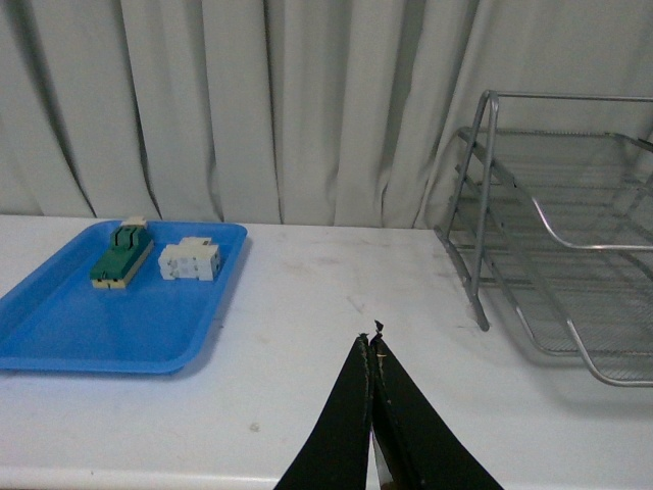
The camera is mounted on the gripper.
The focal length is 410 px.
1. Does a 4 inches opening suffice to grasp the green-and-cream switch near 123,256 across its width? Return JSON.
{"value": true}
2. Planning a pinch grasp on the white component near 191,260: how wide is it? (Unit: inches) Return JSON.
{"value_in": 3.3}
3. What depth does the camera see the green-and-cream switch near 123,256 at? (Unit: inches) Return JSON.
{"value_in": 23.2}
